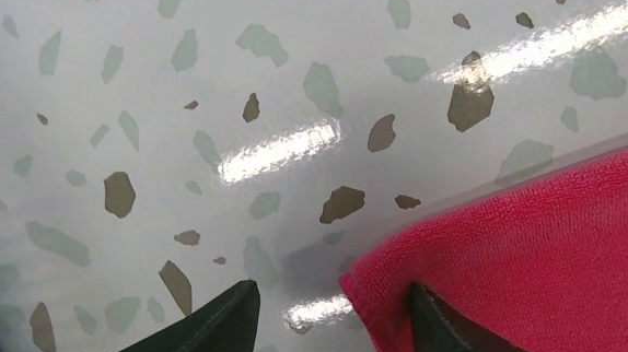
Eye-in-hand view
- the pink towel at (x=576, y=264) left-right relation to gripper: Right
